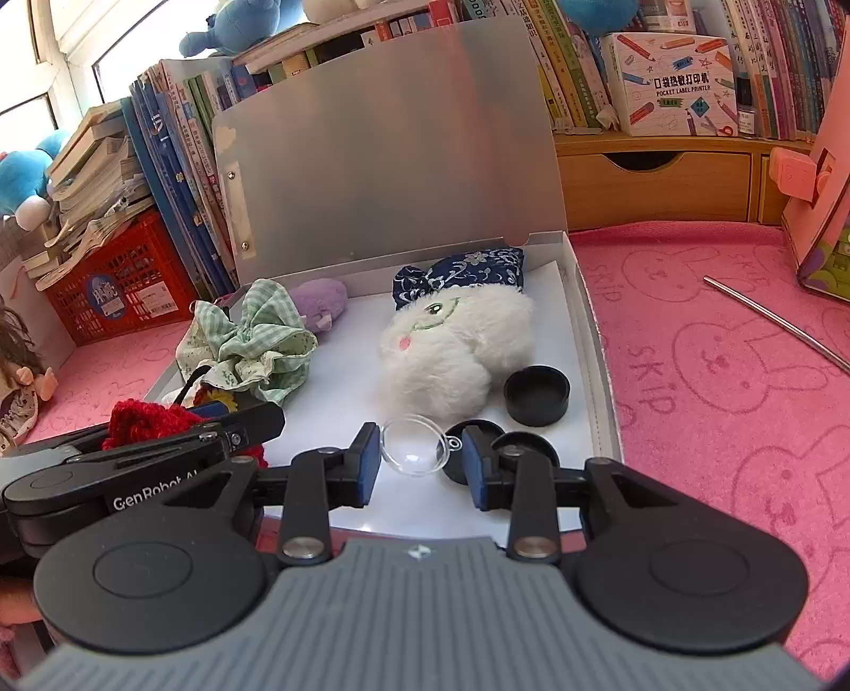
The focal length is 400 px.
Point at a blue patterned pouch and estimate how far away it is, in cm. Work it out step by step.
Location: (462, 271)
Edge pixels: (392, 288), (522, 265)
Size in pixels = √((522 - 392)² + (288 - 265)²) = 132 px
Real size ≈ 9.5 cm
Distance = focal length × real size / size in pixels = 400 × 9.5 / 132 = 28.8 cm
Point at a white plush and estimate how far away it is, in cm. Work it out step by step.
Location: (452, 346)
Edge pixels: (380, 356), (532, 354)
Size in pixels = √((532 - 380)² + (356 - 354)²) = 152 px
Real size ≈ 8.1 cm
Distance = focal length × real size / size in pixels = 400 × 8.1 / 152 = 21.3 cm
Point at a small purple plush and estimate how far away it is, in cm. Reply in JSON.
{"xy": [318, 297], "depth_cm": 29.8}
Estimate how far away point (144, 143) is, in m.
0.317
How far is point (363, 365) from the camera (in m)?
0.262
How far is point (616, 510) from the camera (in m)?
0.064
